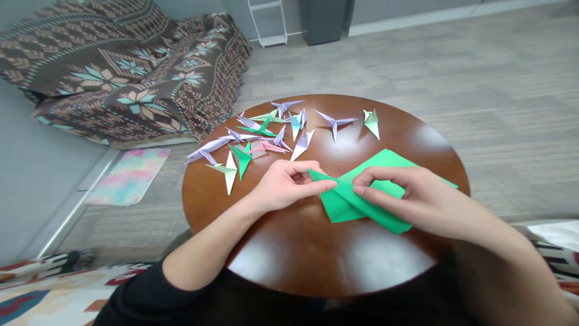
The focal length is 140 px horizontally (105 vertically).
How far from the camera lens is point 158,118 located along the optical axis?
955 mm

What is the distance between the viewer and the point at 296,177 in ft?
0.707

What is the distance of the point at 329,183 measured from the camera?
0.172m

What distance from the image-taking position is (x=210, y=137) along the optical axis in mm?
390

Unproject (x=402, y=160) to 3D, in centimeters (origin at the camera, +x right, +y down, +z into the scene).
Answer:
(21.7, -0.8, 28.9)

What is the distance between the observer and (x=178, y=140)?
1.192 m

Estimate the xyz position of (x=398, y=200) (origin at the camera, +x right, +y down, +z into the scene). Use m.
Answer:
(0.102, 0.049, 0.141)

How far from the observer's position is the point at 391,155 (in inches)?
11.87

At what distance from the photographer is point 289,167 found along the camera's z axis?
183 millimetres

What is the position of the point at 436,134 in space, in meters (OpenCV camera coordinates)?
(0.319, -0.087, 0.322)

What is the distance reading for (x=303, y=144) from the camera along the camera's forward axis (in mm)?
335

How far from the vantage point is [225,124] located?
41.9 cm
